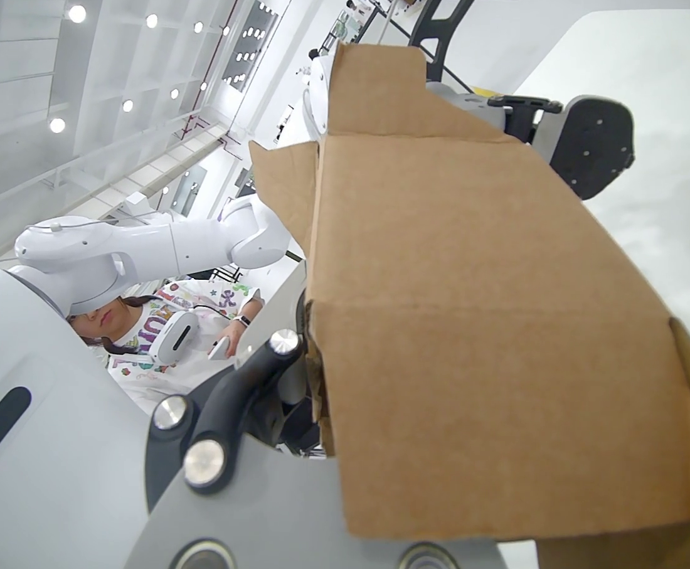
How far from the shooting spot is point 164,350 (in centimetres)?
77.9

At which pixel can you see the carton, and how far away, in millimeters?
(470, 317), 66 millimeters

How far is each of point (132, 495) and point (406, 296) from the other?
1.410ft

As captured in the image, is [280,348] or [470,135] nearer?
[280,348]

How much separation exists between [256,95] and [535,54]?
5.76m

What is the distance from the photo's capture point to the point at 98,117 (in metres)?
4.16

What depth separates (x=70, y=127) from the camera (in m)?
3.87

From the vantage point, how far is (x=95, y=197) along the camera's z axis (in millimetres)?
4667

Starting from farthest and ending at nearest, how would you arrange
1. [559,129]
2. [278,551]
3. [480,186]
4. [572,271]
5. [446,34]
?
[446,34]
[559,129]
[480,186]
[572,271]
[278,551]

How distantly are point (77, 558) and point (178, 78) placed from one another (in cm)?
721.2

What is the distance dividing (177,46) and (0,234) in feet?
13.88

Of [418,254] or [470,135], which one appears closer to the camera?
[418,254]

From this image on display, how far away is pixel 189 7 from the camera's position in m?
4.42

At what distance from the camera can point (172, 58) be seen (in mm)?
4784

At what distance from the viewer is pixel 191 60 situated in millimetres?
5164

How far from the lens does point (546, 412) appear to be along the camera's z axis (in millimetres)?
60

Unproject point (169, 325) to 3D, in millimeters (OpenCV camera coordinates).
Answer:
(-487, 113, 800)

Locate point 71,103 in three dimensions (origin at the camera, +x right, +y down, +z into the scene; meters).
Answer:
(-3.992, -2.610, 3.695)
